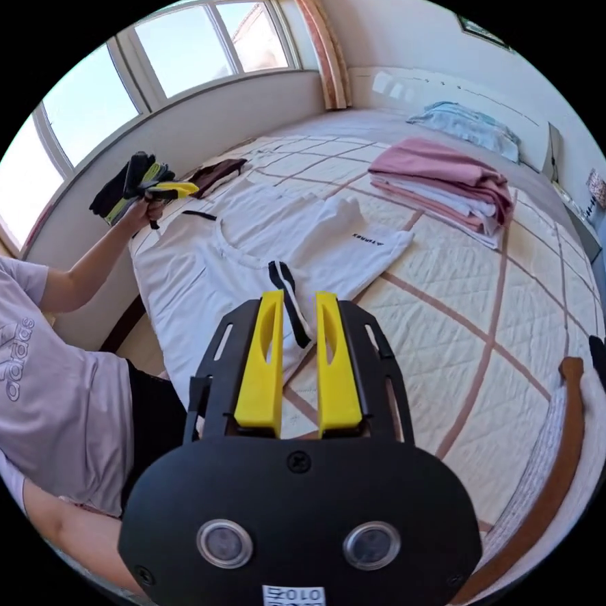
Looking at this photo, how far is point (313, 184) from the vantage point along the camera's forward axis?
429mm

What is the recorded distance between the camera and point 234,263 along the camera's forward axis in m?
0.32

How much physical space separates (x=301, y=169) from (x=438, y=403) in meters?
0.63

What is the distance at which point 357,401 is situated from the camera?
62mm

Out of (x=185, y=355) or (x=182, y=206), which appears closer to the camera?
(x=185, y=355)

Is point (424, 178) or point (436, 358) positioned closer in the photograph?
point (436, 358)

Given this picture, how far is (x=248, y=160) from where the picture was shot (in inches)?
27.23

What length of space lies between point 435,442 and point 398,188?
1.367 ft

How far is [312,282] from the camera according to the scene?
0.862 feet

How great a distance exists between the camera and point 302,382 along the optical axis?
0.20 m

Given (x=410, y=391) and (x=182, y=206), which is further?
(x=182, y=206)

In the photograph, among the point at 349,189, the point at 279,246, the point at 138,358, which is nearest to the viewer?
the point at 279,246

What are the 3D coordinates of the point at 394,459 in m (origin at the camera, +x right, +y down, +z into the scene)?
(0.027, 0.045, 0.040)

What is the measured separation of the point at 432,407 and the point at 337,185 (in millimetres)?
465

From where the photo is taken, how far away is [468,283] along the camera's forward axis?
0.703ft

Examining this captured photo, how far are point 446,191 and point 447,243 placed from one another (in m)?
0.10

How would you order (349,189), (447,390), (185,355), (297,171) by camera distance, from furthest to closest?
(297,171)
(349,189)
(185,355)
(447,390)

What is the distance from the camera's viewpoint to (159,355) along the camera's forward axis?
1024 mm

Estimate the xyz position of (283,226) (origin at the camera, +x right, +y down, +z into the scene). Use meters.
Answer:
(-0.037, -0.147, 0.350)

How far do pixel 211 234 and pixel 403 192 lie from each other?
0.42 meters

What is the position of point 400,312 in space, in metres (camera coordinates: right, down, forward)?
(0.117, 0.010, 0.214)

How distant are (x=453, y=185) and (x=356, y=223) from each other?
0.632 ft

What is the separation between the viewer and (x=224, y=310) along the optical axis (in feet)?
0.89
